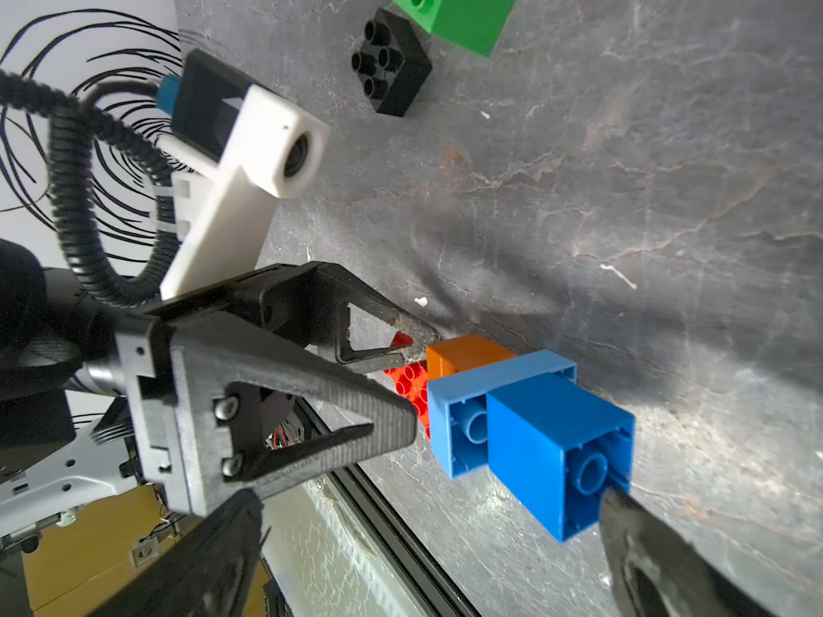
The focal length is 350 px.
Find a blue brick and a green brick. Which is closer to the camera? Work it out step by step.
Blue brick: at (562, 433), depth ≈ 10.4 cm
Green brick: at (466, 22), depth ≈ 13.7 cm
Comparison: 10.4 < 13.7
Closer to the camera: blue brick
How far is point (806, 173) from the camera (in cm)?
9.8
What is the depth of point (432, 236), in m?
0.203
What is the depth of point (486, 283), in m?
0.183
